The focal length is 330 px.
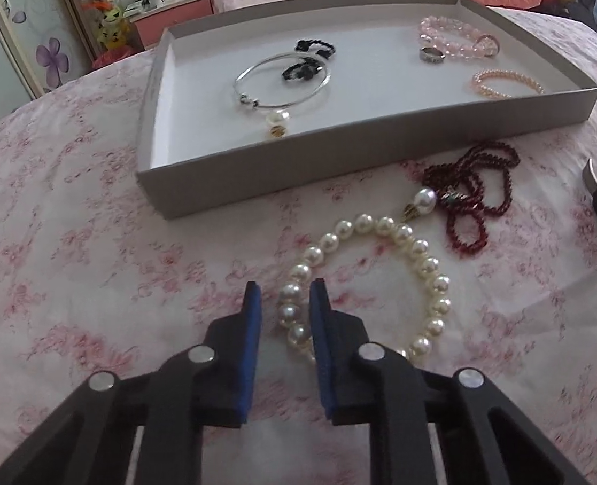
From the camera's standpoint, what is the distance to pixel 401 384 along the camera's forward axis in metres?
0.07

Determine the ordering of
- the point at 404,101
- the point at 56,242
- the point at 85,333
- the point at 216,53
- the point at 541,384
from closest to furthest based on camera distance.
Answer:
the point at 541,384
the point at 85,333
the point at 56,242
the point at 404,101
the point at 216,53

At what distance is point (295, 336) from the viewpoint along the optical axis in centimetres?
12.4

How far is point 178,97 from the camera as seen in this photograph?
0.22 m

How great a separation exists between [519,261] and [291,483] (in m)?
0.13

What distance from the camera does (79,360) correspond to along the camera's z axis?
0.12 metres

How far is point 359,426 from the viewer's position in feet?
0.34

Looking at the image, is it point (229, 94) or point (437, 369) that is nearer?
point (437, 369)

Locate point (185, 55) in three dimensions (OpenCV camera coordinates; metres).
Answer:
(-0.103, -0.171, 0.253)

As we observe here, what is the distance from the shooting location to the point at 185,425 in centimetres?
5.5

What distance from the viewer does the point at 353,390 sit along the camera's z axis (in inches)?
2.80

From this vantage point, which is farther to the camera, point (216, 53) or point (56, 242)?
point (216, 53)

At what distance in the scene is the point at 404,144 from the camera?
0.15 metres

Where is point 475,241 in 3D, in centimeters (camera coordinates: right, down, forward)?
(8.3, 0.1, 13.8)

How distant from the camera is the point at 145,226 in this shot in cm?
15.9

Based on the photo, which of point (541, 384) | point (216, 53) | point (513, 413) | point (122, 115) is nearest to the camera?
point (513, 413)

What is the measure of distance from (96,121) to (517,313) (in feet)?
1.02

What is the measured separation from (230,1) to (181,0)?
1.263 feet

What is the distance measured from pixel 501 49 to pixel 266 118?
25.4 centimetres

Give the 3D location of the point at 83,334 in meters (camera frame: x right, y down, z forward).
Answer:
(-0.101, 0.046, 0.127)

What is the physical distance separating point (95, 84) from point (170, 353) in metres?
0.30

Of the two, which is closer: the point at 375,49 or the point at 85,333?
the point at 85,333

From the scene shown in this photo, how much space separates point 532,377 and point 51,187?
0.30m
